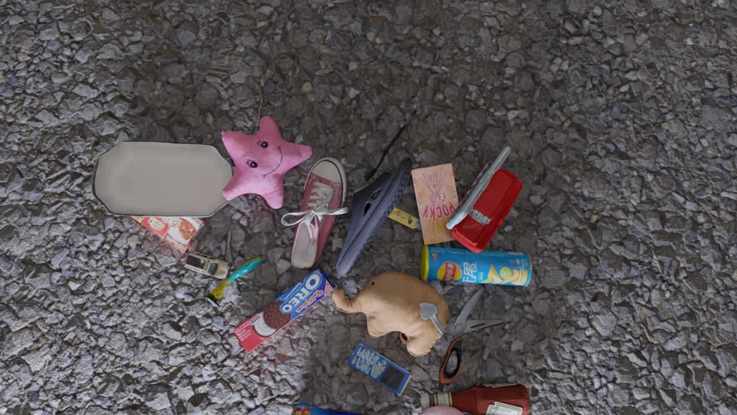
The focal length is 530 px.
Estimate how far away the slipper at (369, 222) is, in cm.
103.8
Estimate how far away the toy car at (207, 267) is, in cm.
105.4
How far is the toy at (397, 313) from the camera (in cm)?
103.4
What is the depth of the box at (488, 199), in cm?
103.8
